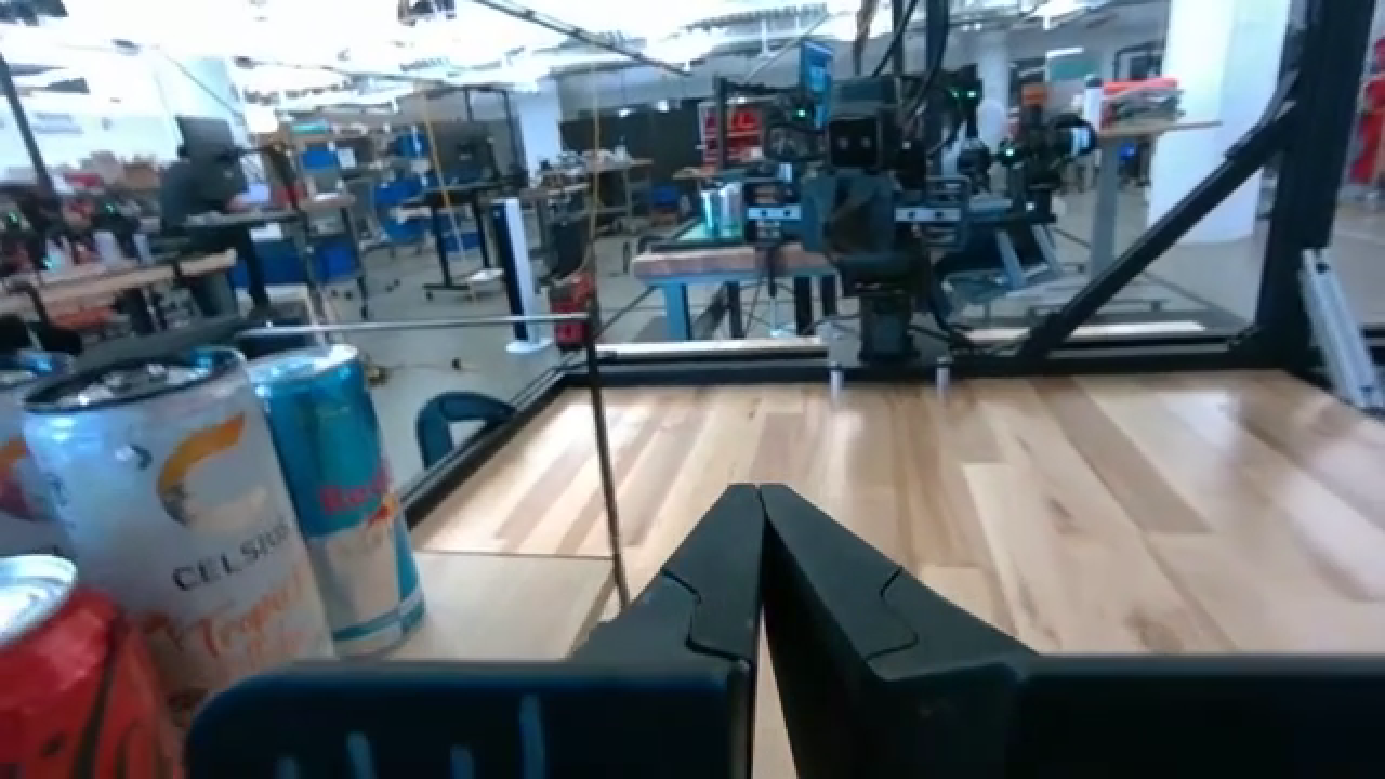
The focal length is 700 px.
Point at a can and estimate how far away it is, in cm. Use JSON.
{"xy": [310, 379], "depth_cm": 28.4}
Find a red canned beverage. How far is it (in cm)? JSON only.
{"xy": [83, 715], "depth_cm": 15.5}
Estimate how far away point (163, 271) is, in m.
3.223
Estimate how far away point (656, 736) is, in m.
0.036
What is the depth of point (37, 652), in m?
0.151
